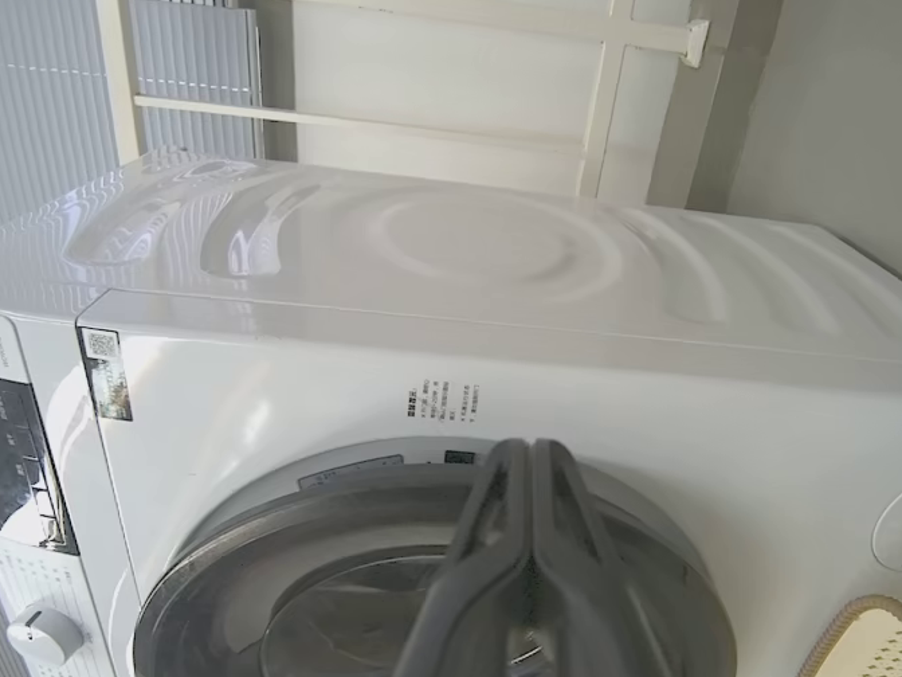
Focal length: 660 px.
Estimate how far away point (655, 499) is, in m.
0.454
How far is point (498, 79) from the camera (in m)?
1.079
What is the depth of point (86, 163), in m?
1.116
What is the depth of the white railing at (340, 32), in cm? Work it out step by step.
Physical span ≈ 90.5 cm
Edge pixels: (101, 32), (706, 32)
Span in the image = 706 - 101 = 605 px
Depth = focal length · physical span / span in the image = 660 · 90.5 / 605 = 98.7 cm
